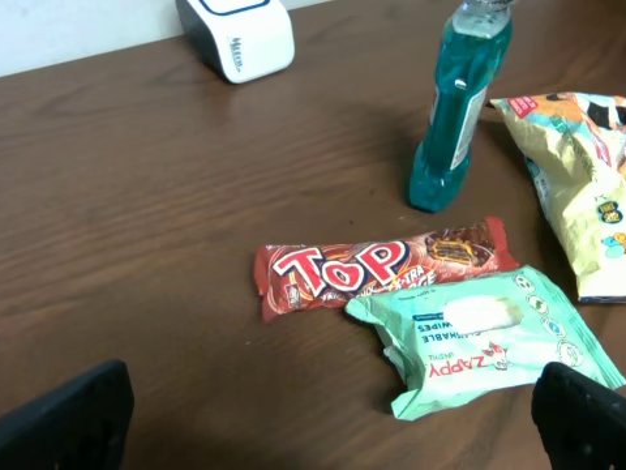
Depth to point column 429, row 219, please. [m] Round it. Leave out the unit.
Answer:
0.32
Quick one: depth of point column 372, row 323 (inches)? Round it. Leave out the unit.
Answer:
9
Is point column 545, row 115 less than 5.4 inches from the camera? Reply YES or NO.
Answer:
NO
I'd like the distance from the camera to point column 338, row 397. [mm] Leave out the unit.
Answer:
229
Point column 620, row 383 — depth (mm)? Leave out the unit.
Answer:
210
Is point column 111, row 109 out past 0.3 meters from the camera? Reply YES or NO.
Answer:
YES
